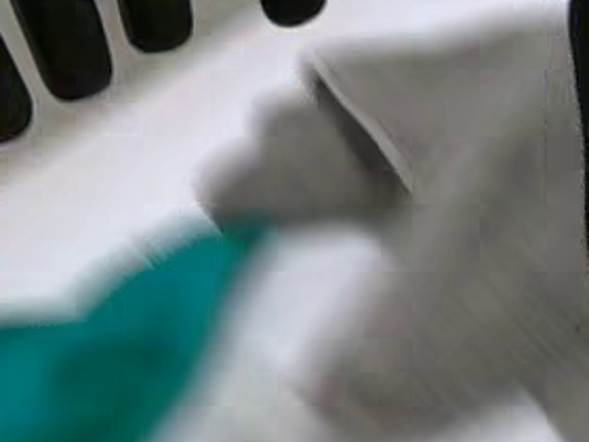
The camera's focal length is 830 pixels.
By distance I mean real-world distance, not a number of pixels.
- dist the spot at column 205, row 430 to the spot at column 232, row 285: 75 mm
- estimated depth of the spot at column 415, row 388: 271 mm
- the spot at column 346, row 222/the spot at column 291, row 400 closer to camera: the spot at column 291, row 400
